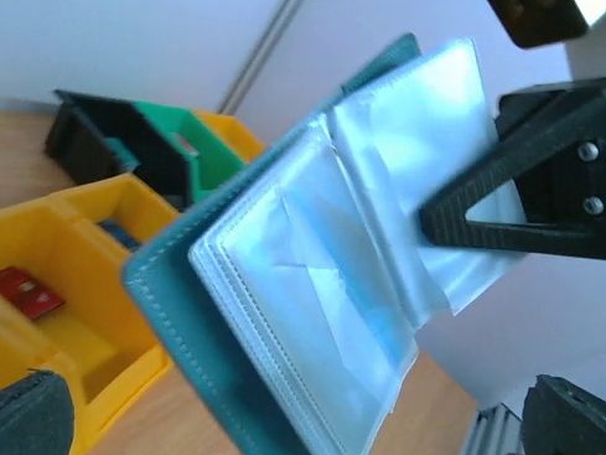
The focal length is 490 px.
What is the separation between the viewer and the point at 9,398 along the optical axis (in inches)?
3.01

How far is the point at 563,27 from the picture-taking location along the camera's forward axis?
7.26 inches

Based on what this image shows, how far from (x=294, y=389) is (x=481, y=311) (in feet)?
2.356

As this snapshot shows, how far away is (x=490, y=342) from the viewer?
784 millimetres

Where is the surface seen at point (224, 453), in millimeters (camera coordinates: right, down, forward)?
(-68, 195, 416)

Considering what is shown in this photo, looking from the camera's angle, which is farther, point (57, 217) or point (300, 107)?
point (300, 107)

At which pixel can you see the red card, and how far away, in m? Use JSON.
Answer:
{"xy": [24, 294], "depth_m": 0.400}

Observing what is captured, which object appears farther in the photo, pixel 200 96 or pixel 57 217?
pixel 200 96

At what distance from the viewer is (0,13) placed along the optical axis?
53.5 cm

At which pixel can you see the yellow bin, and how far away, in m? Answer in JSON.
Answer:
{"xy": [87, 203], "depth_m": 0.464}

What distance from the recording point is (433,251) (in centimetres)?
18.1

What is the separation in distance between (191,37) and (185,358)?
2.450 ft

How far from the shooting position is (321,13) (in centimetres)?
85.3

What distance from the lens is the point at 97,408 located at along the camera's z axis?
1.075ft

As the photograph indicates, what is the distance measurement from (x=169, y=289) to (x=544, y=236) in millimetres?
140

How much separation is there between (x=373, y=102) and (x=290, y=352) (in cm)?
8.4

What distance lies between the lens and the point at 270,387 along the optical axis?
12.8 centimetres

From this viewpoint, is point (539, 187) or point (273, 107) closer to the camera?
point (539, 187)

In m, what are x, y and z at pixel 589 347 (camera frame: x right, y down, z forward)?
(0.425, 0.179, 0.723)
